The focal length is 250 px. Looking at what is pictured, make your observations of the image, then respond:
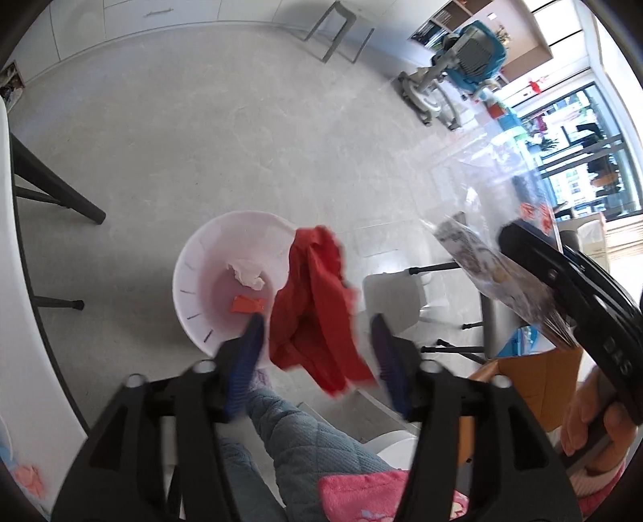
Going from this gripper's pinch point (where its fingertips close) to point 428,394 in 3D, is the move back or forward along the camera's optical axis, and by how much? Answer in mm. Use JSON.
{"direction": "back", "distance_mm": 63}

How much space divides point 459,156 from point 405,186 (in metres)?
0.932

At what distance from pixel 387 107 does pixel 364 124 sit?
35.0 cm

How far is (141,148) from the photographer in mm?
757

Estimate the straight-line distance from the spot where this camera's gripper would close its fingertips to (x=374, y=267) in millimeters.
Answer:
1009

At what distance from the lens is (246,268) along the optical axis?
57.1cm

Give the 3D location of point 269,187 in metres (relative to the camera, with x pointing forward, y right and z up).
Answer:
(0.959, -0.193, 0.302)

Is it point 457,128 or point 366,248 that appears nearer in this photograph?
point 366,248

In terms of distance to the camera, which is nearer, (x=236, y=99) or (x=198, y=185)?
(x=198, y=185)

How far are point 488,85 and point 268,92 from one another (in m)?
1.478

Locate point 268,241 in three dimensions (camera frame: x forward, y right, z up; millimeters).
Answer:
(464, -92, 39)

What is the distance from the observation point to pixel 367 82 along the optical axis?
1377 millimetres

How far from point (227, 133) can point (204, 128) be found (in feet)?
0.357

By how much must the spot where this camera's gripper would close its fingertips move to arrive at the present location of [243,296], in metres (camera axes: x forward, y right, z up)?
(0.442, -0.176, -0.047)

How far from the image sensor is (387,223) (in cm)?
118.3

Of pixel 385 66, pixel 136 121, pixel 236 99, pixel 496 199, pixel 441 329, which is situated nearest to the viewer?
pixel 136 121

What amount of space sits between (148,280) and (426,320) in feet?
4.331

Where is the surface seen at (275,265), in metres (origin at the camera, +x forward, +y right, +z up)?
(0.532, -0.088, -0.007)

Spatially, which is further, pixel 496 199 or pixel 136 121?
pixel 496 199

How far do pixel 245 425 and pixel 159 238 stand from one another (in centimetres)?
76.3

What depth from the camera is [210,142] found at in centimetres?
88.8

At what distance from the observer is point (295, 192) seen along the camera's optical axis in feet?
3.295

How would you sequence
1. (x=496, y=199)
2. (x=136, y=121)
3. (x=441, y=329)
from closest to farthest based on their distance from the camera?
(x=136, y=121)
(x=441, y=329)
(x=496, y=199)

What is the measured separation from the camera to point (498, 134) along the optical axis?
2.515 metres

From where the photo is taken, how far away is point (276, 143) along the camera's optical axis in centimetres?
101.0

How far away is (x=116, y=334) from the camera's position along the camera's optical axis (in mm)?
634

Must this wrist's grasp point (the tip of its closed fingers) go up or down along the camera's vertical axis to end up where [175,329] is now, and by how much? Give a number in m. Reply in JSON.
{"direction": "down", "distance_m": 0.200}
